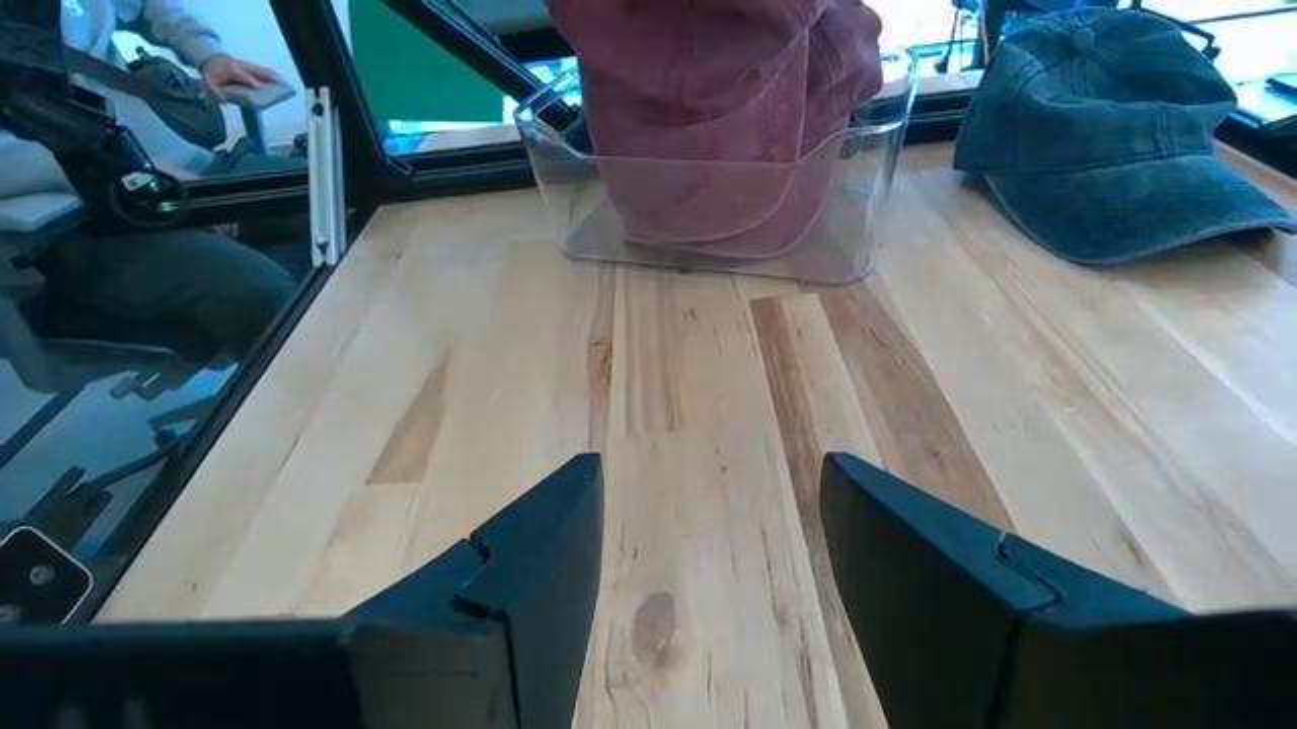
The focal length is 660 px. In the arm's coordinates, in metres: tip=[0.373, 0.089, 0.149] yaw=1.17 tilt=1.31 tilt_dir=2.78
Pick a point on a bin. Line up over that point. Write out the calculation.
Bin: pixel (852, 193)
Spot straight below the gripper: below the image
Offset right in the image ≈ 0.102 m
Offset up in the image ≈ 0.343 m
Image right, in the arm's axes = (cos(yaw), sin(yaw)) = (cos(1.17), sin(1.17)) = (0.390, 0.921)
Image up, in the arm's axes = (-sin(yaw), cos(yaw)) = (-0.921, 0.390)
Move = offset right · image right + offset up · image up = 0.102 · (0.390, 0.921) + 0.343 · (-0.921, 0.390) = (-0.276, 0.228) m
Goal = tip + move = (0.373, 0.089) + (-0.276, 0.228) = (0.097, 0.317) m
Distance to move = √((-0.276)² + 0.228²) = 0.358 m
Lined up before the move (within 0.02 m)? 0.358 ≥ 0.02, so no
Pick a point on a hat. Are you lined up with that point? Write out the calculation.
Hat: pixel (708, 92)
Spot straight below the gripper: below the image
Offset right in the image ≈ 0.014 m
Offset up in the image ≈ 0.323 m
Image right, in the arm's axes = (cos(yaw), sin(yaw)) = (cos(1.17), sin(1.17)) = (0.390, 0.921)
Image up, in the arm's axes = (-sin(yaw), cos(yaw)) = (-0.921, 0.390)
Move = offset right · image right + offset up · image up = 0.014 · (0.390, 0.921) + 0.323 · (-0.921, 0.390) = (-0.292, 0.139) m
Goal = tip + move = (0.373, 0.089) + (-0.292, 0.139) = (0.081, 0.228) m
Distance to move = √((-0.292)² + 0.139²) = 0.323 m
Lined up (within 0.02 m)? 0.323 ≥ 0.02, so no
